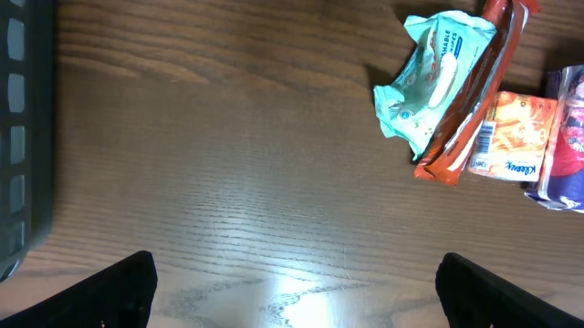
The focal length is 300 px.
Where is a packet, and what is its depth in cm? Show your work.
Location: (514, 132)
Edge pixels: (502, 179), (523, 95)
Span in pixels = sqrt((523 - 502)**2 + (179 - 95)**2) = 87 px
True span ~ 7.3 cm
Depth = focal length * true span / span in pixels = 300 * 7.3 / 87 = 25.2 cm
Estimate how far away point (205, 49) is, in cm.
26.2
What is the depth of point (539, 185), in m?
0.256
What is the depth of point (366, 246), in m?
0.291
